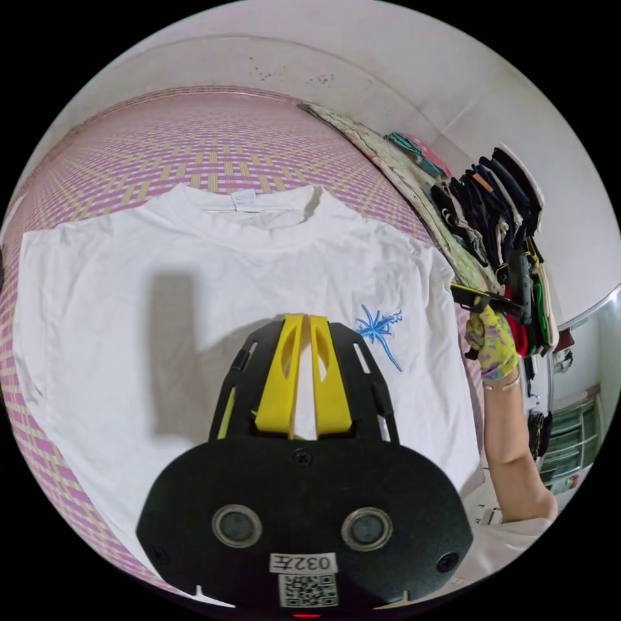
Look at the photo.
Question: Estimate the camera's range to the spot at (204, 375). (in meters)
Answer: 0.148 meters.

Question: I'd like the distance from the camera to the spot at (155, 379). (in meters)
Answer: 0.126 meters.

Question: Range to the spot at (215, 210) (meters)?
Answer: 0.215 meters.

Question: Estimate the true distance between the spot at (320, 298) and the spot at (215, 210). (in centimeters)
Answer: 20.0 centimeters.

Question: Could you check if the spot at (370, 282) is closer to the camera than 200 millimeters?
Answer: Nope.

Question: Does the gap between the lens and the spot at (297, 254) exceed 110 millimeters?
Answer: Yep.

